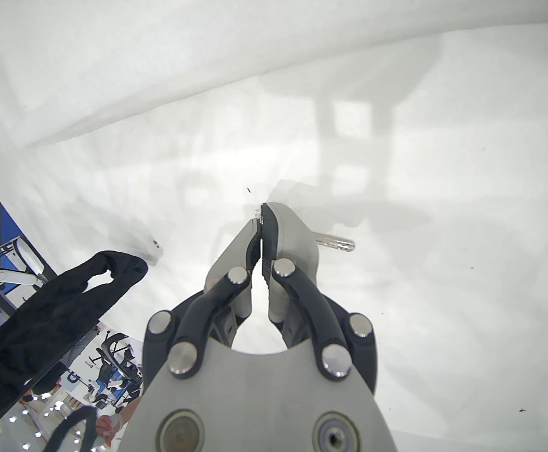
**Question:** How much farther away does the spot at pixel (202, 121) sit than the spot at pixel (362, 57)? (Unit: centimetres) Return JSON.
**Answer:** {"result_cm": 4.1}

**Question:** need distance the spot at pixel (101, 391) to the key at (336, 243)
(Unit: centimetres) Return JSON.
**Answer:** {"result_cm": 655.6}

**Question:** Depth reading at the spot at pixel (384, 356)? (Unit: centimetres) Return JSON.
**Answer:** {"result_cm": 16.4}

